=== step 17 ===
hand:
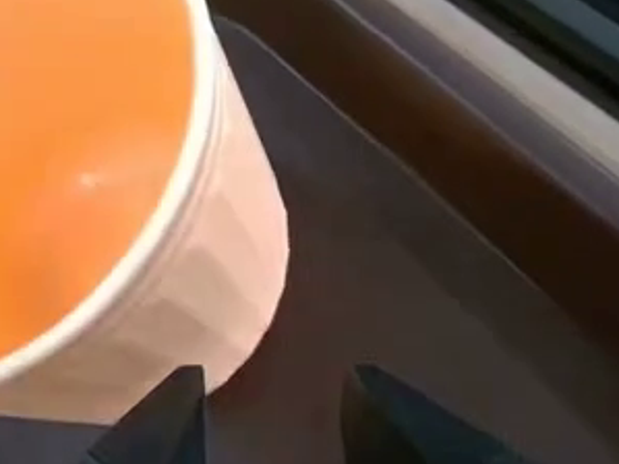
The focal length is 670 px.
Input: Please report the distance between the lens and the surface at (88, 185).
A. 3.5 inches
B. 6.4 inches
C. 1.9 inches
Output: B
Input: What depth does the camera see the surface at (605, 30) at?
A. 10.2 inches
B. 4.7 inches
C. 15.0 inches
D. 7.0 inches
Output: D
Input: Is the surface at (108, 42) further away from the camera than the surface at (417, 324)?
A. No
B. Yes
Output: A
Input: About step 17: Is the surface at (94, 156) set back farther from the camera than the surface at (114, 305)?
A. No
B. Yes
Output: B
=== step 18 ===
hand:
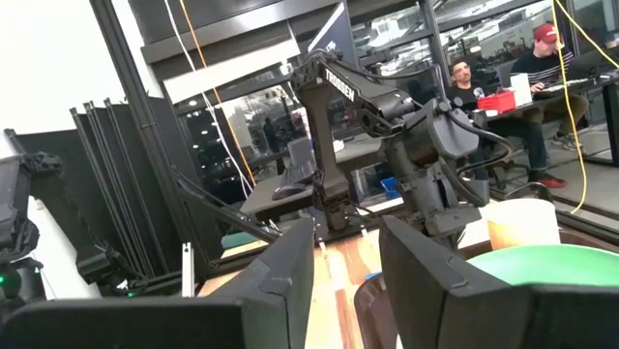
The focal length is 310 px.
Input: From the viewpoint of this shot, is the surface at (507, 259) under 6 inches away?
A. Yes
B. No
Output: B
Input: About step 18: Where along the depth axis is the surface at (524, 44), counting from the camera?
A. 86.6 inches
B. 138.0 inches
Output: B
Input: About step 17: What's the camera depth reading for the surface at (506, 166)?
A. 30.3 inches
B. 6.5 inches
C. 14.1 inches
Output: B
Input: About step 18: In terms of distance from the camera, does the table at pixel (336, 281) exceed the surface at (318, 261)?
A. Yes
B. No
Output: B
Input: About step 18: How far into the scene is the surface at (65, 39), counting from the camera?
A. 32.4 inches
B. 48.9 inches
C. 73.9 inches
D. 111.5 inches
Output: D
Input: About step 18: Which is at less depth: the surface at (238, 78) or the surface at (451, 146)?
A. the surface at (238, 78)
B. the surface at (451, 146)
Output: B
